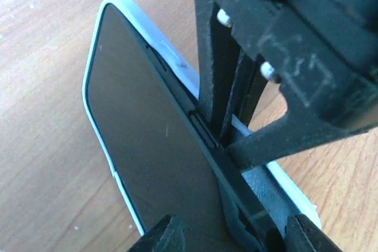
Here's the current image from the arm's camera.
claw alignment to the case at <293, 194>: right by 19 millimeters, up by 8 millimeters
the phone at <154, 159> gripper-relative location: left by 34 millimeters, up by 1 millimeter, forward by 42 millimeters
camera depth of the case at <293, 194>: 100 millimeters
